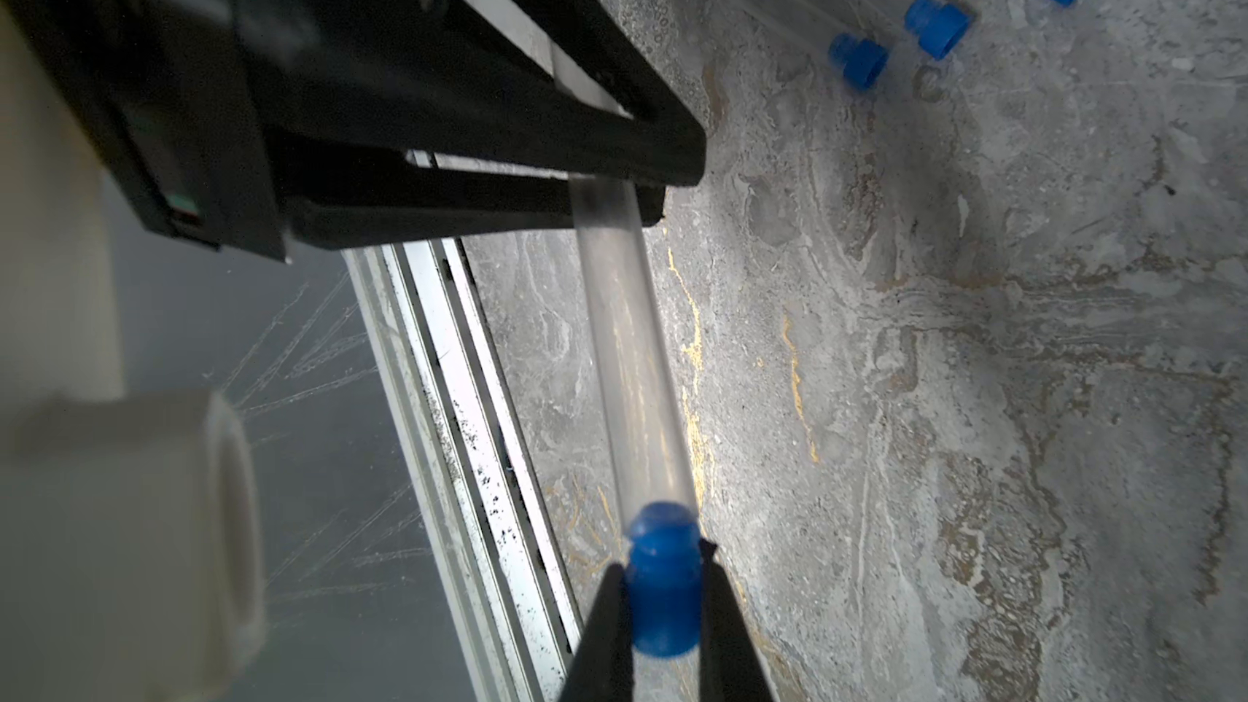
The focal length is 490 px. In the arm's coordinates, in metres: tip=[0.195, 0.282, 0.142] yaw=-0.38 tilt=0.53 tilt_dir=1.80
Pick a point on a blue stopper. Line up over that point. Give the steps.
Blue stopper: pixel (665, 598)
Where the gripper would land: (681, 598)
Error right in the picture: about 0.001 m
Error up in the picture: about 0.007 m
Picture right, in the arm's axes = (cos(yaw), sin(yaw)) = (cos(-0.38), sin(-0.38)) = (0.929, -0.371)
Picture up, in the arm's axes = (-sin(yaw), cos(yaw)) = (0.371, 0.929)
Move = error right * picture right + error up * picture up = 0.001 * (0.929, -0.371) + 0.007 * (0.371, 0.929) = (0.004, 0.006) m
Target = tip + move = (0.195, 0.282) + (0.004, 0.006) = (0.199, 0.288) m
Distance to move = sqrt(0.004^2 + 0.006^2) = 0.007 m
Lined up before the move (within 0.02 m)? 0.007 < 0.02, so yes
